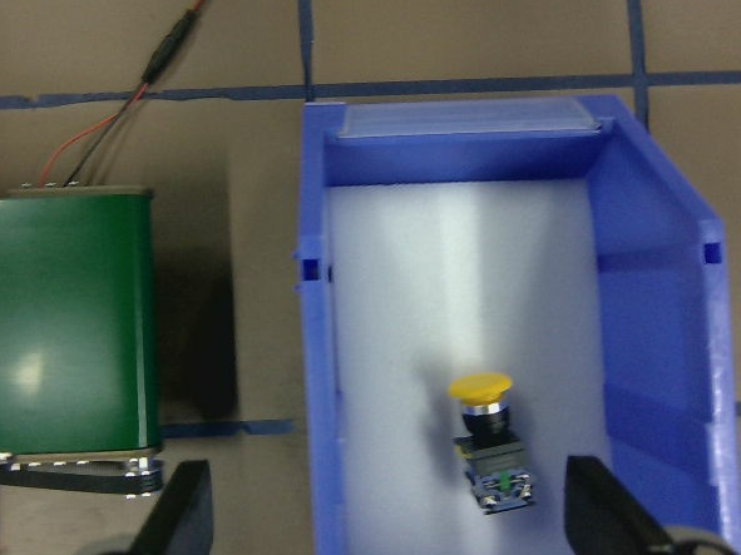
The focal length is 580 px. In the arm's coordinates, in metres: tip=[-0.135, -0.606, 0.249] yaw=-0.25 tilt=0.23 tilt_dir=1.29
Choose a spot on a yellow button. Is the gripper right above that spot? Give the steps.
Yellow button: pixel (480, 389)
Spot straight below the gripper: (360, 390)
Gap right in the picture: about 0.073 m
Gap up in the picture: about 0.002 m
Picture right, in the arm's axes = (cos(yaw), sin(yaw)) = (cos(-0.25), sin(-0.25)) = (0.969, -0.247)
Picture up, in the arm's axes = (-sin(yaw), cos(yaw)) = (0.247, 0.969)
Move = gap right * picture right + gap up * picture up = 0.073 * (0.969, -0.247) + 0.002 * (0.247, 0.969) = (0.071, -0.016) m
Goal = tip + move = (-0.135, -0.606) + (0.071, -0.016) = (-0.064, -0.622) m
Length of the move = sqrt(0.071^2 + (-0.016)^2) = 0.073 m
Lined up (within 0.02 m)? 0.073 >= 0.02, so no
